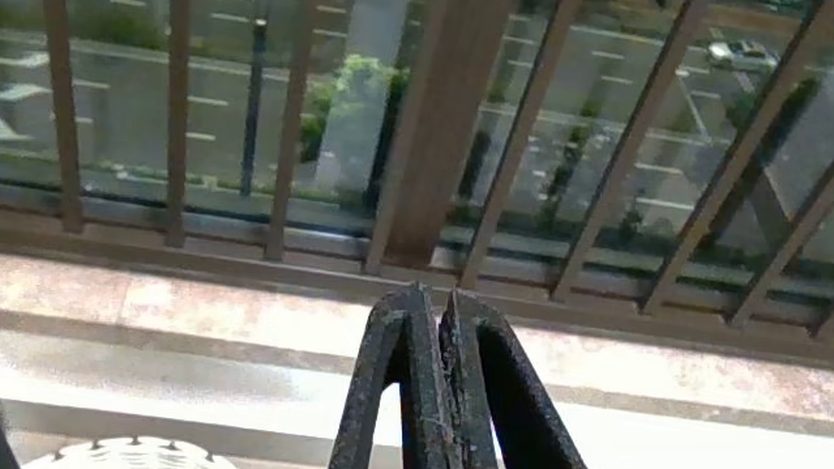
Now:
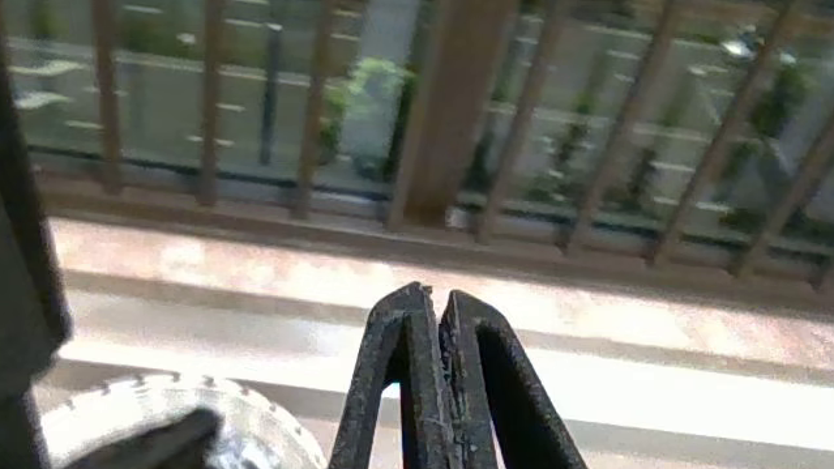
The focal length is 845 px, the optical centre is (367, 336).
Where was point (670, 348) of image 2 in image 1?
[662, 396]
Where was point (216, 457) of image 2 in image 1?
out of view
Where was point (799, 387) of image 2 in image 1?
[794, 434]
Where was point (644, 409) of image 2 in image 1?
[633, 455]
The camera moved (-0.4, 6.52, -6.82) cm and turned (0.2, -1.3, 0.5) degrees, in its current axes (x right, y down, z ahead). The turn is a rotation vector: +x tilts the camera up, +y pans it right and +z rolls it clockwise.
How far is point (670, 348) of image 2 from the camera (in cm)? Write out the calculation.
In image 1: (662, 396)
Lens distortion: small
With the camera's turn undone = (662, 396) rotated by (-0.2, 1.3, -0.5) degrees = (684, 397)
Shift in y = 397 - 348 = 49 px
Pixels from centre = 397 - 336 = 61 px
Depth = (focal length · move down - pixels from centre · move ahead) / shift = (845 · 6.52 - 61 · (-6.82)) / 49 = (5509.4 - (-416.02)) / 49 = 5925.42 / 49 = 120.9 cm
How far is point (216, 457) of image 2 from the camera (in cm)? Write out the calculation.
In image 1: out of view, so can't triangulate
Estimated depth ≈ 96.0 cm
